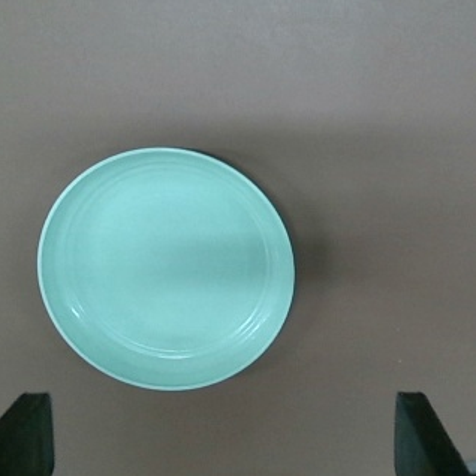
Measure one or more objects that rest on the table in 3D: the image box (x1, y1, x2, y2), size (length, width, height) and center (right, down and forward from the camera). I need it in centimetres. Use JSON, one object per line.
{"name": "turquoise plate", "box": [37, 148, 295, 391], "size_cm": [19.2, 19.1, 2.4], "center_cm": [-5.5, 2.5, 46.8]}

